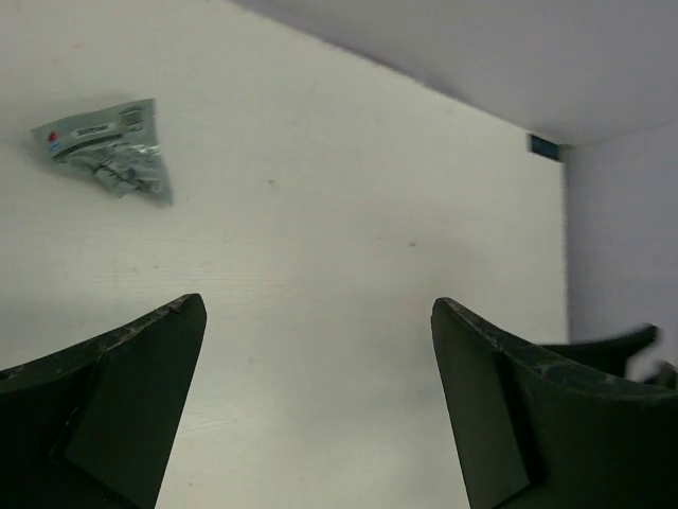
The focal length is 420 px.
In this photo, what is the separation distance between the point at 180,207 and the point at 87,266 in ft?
0.297

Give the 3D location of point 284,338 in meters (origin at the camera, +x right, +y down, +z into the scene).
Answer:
(-0.047, 0.082, 0.425)

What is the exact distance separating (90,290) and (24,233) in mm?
61

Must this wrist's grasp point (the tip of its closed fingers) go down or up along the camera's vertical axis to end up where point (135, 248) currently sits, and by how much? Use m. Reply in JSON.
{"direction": "up", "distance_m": 0.025}

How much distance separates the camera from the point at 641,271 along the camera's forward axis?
0.698 meters

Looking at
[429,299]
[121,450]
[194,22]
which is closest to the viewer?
[121,450]

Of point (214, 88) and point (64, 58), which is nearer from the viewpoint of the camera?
point (64, 58)

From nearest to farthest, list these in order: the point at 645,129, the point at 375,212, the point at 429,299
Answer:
the point at 375,212 → the point at 429,299 → the point at 645,129

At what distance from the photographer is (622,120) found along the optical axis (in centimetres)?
66.6

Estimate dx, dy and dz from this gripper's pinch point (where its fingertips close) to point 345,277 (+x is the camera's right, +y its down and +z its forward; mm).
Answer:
(22, 4, 322)

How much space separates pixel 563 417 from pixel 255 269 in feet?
1.195

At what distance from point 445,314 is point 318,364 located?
0.332m

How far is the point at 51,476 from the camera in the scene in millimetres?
73

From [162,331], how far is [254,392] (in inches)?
12.19

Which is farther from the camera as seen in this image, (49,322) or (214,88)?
(214,88)

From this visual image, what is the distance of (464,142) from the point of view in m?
0.601

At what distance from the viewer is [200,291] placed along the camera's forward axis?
38.0 centimetres

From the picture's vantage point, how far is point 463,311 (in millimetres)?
126

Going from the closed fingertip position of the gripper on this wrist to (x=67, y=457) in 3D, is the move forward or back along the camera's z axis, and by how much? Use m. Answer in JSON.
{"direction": "back", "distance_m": 0.074}

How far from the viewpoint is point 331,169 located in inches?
18.38

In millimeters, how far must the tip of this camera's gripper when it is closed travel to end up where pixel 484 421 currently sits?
70

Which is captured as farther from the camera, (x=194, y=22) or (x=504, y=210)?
(x=504, y=210)

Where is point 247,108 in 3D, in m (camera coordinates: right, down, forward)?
(-0.083, -0.149, 0.413)

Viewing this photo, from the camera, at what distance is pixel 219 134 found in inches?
15.61

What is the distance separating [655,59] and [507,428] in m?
0.602

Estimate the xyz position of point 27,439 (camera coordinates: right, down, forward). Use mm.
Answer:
(-49, 29, 66)

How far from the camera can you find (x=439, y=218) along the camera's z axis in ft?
1.848
